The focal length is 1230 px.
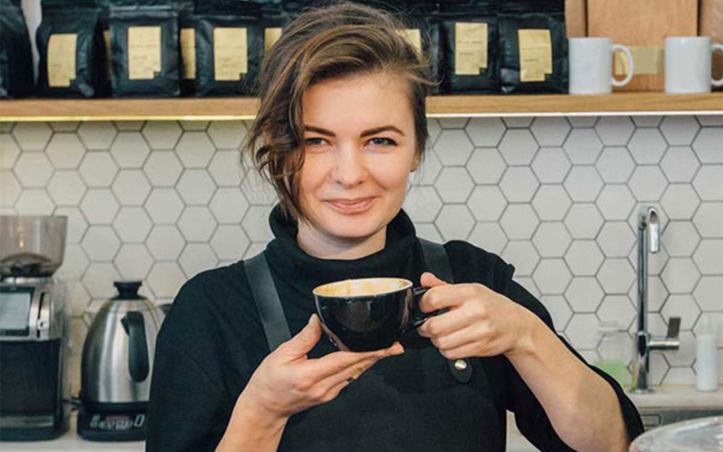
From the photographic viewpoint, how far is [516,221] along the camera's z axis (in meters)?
2.87

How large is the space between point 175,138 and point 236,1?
1.38ft

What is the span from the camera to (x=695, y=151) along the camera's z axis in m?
2.86

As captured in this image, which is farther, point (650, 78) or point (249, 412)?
point (650, 78)

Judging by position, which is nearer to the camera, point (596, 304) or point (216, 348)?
point (216, 348)

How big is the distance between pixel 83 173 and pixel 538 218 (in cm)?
107

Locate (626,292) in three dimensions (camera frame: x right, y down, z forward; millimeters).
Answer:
(620, 157, 2875)

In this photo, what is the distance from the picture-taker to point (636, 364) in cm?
280

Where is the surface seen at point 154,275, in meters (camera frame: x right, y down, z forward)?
(-0.49, 0.12, 2.90)

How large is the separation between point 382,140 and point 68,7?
1.43 metres

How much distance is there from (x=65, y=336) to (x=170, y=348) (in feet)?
3.92

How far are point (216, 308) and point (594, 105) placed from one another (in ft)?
4.15

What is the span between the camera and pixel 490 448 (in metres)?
1.57

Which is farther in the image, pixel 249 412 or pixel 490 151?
pixel 490 151

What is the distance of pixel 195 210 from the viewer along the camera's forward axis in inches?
114

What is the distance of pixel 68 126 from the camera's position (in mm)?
2896

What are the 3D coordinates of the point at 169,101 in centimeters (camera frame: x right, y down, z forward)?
(-41, -26, 260)

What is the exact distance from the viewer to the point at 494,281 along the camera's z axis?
1.67 m

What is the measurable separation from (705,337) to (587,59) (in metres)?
0.71

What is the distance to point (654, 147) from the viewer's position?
2.86 meters

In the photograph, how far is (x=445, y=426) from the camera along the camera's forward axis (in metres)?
1.55
